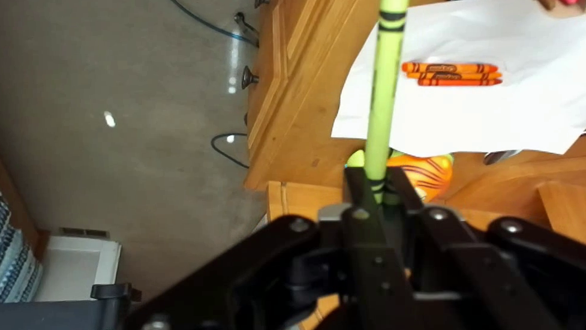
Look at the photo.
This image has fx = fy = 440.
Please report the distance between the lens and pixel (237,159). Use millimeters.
about 2018 mm
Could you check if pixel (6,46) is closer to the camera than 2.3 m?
yep
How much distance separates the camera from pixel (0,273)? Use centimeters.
about 208.5 cm
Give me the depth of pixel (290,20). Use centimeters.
about 44.7 cm
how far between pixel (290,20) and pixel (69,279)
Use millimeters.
about 2846 mm
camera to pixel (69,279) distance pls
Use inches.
about 109.2 in
